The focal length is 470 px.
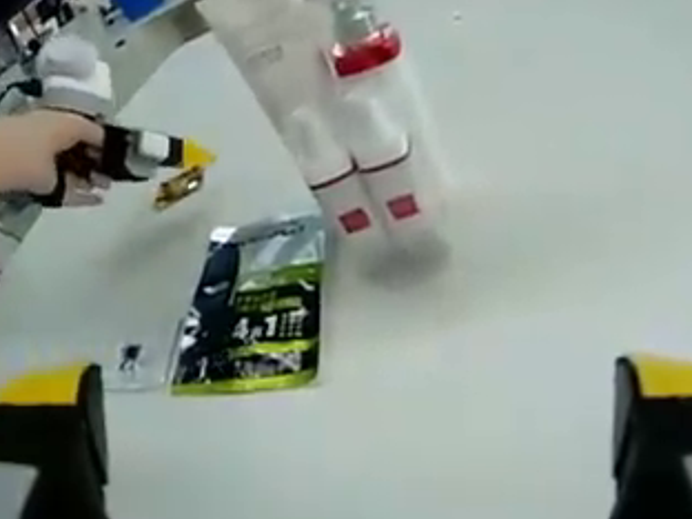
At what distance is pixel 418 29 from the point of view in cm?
53.8

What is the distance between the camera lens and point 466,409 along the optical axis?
21.3 cm

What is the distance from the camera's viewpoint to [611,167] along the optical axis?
0.266m

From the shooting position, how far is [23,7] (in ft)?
13.127

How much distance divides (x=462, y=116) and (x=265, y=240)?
19.5 cm

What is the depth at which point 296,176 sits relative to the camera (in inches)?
16.31

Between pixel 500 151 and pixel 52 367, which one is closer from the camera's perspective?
pixel 500 151

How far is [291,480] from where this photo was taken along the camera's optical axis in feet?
0.732

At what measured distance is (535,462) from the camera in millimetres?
180

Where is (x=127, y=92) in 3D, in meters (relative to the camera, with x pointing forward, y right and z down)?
(2.610, -1.419, -1.011)

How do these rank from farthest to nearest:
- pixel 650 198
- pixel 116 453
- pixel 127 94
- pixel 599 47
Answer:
1. pixel 127 94
2. pixel 599 47
3. pixel 116 453
4. pixel 650 198

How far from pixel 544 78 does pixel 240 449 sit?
1.215 feet

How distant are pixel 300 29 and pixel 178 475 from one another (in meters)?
0.270

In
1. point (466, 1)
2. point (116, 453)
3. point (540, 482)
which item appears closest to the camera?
point (540, 482)

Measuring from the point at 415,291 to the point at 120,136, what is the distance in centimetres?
28.2

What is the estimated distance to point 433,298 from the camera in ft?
0.873

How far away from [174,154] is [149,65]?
2577mm

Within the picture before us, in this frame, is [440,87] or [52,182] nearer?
[52,182]

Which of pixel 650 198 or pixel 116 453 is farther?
pixel 116 453

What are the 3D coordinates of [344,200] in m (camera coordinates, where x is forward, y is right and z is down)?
(0.248, -0.001, -0.031)

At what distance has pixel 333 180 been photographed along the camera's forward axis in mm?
239

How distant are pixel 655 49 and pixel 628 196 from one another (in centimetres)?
19.2

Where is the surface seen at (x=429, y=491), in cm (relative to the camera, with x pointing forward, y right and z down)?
(19.3, 3.6, 10.8)
